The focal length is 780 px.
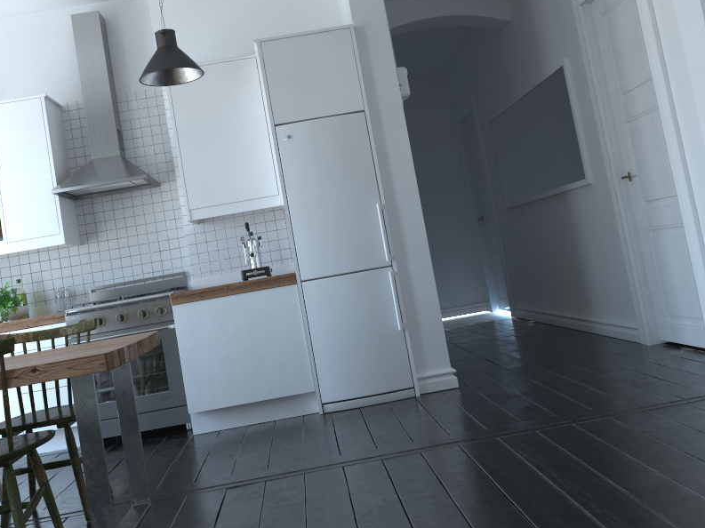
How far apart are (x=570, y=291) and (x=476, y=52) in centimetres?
288

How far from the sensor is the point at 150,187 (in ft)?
18.4

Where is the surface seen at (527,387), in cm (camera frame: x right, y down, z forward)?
(101, 70, 463)

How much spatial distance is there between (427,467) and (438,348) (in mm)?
1725

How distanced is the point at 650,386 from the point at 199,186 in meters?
2.96

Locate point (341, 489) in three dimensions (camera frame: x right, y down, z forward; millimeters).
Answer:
(-45, 890, 3192)

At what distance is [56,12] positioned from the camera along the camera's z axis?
5598 mm

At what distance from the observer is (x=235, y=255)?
5527 mm

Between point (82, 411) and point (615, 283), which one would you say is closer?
point (82, 411)

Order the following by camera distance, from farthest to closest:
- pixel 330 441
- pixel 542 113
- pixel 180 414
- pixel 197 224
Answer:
1. pixel 542 113
2. pixel 197 224
3. pixel 180 414
4. pixel 330 441

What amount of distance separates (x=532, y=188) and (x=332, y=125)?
2.89 m

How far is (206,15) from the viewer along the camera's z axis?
5.53m

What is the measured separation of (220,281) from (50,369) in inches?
113

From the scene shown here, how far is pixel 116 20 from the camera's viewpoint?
18.5 feet

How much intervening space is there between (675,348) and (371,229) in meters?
2.07

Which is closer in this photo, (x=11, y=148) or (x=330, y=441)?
(x=330, y=441)

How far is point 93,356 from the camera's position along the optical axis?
8.78 feet

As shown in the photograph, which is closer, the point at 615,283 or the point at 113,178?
the point at 113,178

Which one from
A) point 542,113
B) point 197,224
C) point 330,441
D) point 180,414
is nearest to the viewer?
point 330,441

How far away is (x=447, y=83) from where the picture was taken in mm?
9723

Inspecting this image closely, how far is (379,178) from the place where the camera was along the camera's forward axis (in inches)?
193

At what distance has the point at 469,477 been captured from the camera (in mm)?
3062

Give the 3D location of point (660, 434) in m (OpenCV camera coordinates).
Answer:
(1.22, 0.67, 3.22)
